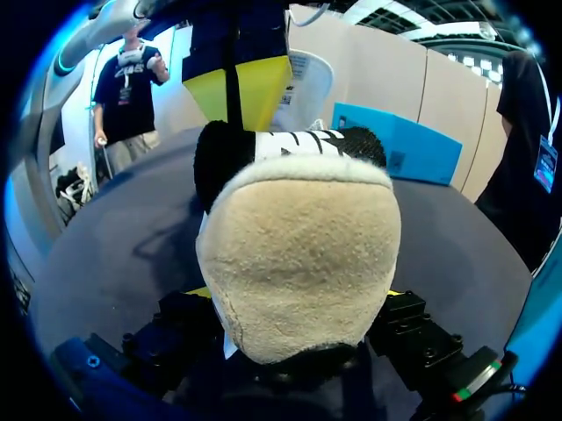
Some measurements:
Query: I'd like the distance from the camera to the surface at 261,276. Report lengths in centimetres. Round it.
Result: Approximately 5 centimetres.
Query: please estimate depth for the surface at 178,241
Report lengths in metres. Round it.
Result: About 0.17 metres from the camera.
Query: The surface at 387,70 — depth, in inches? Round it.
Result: That's 48 inches.
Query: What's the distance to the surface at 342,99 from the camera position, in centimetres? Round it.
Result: Roughly 148 centimetres from the viewpoint.
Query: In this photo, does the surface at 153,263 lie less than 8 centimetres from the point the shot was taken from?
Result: Nope.
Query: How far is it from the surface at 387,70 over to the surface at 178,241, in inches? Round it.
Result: It's about 81 inches.
